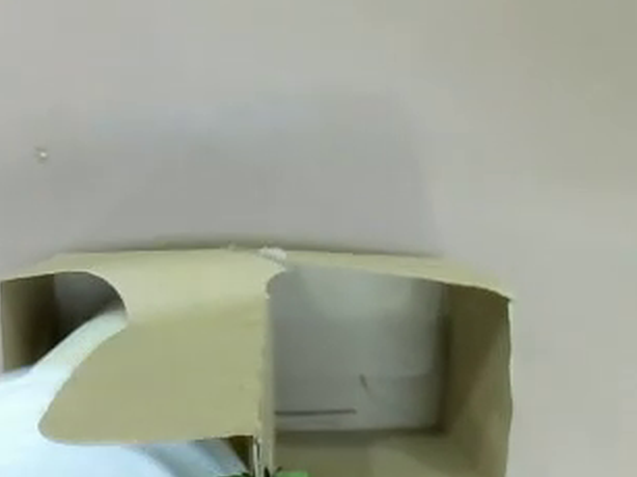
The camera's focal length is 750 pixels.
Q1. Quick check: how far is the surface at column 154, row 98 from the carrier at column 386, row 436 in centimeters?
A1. ~18.9cm

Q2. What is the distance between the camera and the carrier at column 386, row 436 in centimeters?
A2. ~34.7cm

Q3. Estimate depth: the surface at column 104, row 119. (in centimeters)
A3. ~32.2cm

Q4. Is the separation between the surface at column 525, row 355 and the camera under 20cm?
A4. no

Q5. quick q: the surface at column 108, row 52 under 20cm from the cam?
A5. no

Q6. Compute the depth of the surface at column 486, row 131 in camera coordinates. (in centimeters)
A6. ~34.9cm

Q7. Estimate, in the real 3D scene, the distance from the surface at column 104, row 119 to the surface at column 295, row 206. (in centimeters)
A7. ~9.3cm

